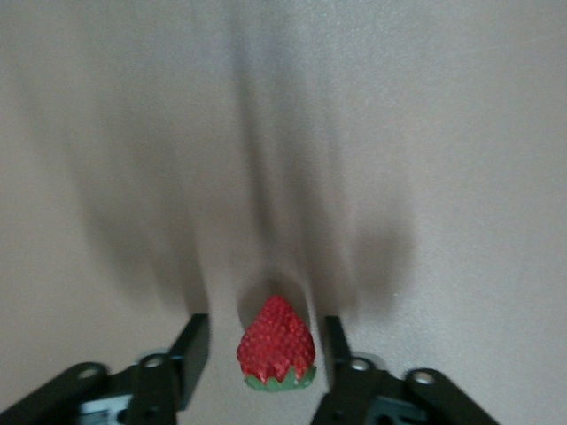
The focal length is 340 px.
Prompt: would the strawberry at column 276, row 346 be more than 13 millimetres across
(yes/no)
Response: Yes

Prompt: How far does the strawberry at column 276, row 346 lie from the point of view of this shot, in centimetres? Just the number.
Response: 12.8

